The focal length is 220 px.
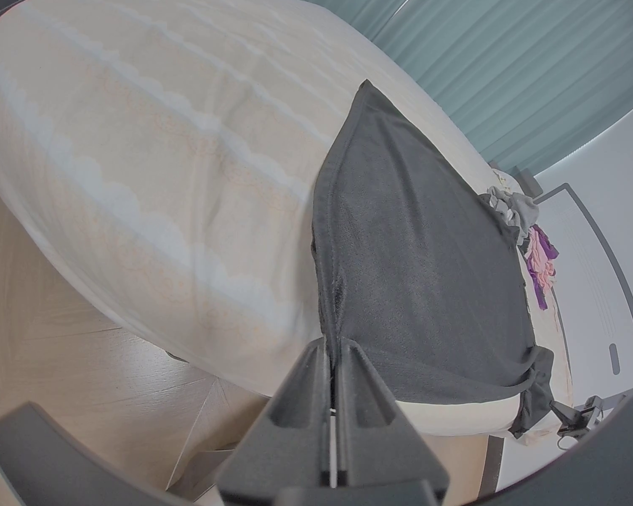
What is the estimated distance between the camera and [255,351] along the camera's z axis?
0.373 feet

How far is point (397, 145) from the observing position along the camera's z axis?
0.26m

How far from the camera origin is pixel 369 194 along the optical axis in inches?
7.32

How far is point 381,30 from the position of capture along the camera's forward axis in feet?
3.19

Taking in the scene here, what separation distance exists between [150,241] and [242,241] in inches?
1.88

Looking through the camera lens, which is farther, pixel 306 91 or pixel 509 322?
pixel 509 322

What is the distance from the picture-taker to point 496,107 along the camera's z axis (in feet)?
3.50

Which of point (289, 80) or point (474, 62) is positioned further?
point (474, 62)

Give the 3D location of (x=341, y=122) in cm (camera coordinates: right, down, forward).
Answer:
(2.7, -14.6, 21.9)

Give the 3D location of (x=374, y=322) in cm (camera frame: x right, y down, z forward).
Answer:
(3.7, 4.7, 13.9)

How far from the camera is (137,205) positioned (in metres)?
0.09

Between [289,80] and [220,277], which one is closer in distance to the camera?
[220,277]

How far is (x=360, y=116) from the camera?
24.2 cm

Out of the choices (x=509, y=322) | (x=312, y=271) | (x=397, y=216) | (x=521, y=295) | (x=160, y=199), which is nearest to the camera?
(x=160, y=199)

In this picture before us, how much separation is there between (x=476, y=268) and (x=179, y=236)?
335 mm

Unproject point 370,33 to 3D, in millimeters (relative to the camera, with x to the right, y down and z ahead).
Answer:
(337, -1468, 1007)

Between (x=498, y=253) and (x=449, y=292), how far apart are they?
0.28m

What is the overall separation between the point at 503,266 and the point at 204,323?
19.39 inches

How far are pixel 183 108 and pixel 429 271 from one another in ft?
0.80

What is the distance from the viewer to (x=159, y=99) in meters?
0.11

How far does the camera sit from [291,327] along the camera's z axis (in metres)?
0.12

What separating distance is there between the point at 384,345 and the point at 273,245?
97 mm

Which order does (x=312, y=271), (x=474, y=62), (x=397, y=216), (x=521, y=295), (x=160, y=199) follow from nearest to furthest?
(x=160, y=199) < (x=312, y=271) < (x=397, y=216) < (x=521, y=295) < (x=474, y=62)
